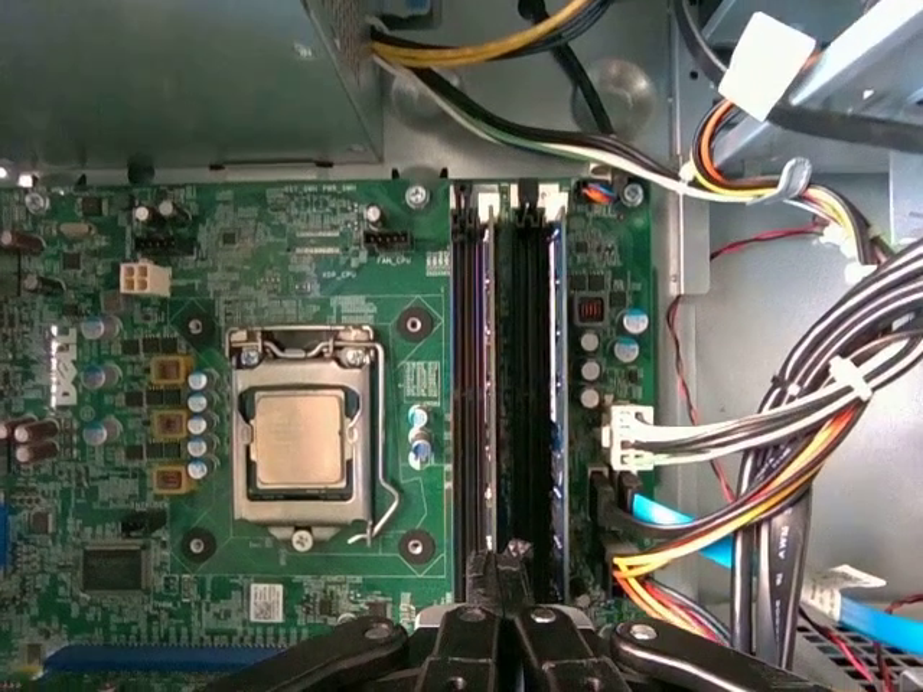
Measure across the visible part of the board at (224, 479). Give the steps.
Real size ≈ 16.1 cm
Edge pixels: (221, 184), (227, 650)
Size in pixels = √((227 - 221)² + (650 - 184)²) = 466 px
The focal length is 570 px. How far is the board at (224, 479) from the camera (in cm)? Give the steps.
Depth = focal length × real size / size in pixels = 570 × 16.1 / 466 = 19.7 cm
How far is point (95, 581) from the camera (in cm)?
19.4
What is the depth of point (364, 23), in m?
0.171
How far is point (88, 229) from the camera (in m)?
0.195
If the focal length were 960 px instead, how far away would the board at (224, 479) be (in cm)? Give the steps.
Depth = focal length × real size / size in pixels = 960 × 16.1 / 466 = 33.2 cm
